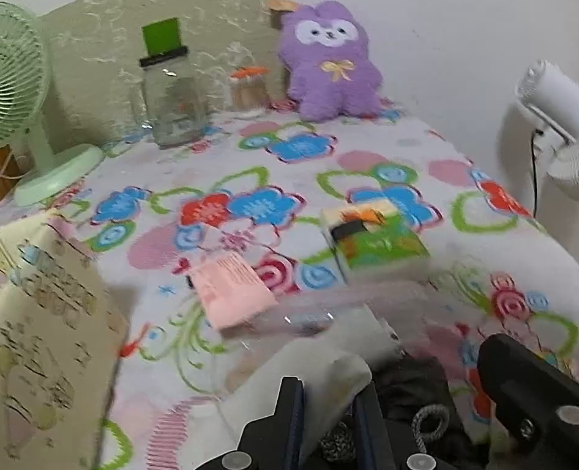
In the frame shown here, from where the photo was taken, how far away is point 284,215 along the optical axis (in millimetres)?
319

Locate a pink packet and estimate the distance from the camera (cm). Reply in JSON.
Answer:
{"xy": [234, 294], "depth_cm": 21.6}

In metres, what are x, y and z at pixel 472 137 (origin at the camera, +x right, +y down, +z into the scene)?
(0.377, -0.219, 0.713)

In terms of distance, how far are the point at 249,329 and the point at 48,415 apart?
12.3 cm

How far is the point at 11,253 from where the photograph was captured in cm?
18.6

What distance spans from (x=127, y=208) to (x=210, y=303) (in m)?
0.22

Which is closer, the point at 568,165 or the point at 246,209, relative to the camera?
the point at 246,209

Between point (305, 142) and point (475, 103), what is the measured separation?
444mm

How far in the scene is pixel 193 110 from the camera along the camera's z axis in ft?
1.65

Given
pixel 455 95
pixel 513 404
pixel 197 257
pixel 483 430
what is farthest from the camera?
pixel 455 95

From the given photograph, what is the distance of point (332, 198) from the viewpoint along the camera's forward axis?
1.090ft

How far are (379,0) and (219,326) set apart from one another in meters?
0.61

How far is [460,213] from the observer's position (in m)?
0.29

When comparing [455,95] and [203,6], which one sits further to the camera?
[455,95]

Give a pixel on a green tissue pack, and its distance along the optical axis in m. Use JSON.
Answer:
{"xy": [375, 239], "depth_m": 0.233}

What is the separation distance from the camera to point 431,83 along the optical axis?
64.4 cm

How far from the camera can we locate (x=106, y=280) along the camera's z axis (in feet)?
0.93

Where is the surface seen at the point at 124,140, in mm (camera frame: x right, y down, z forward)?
(-289, -172, 605)

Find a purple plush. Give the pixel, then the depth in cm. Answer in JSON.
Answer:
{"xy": [329, 62], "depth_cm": 48.9}

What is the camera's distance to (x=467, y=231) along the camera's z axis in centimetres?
27.1
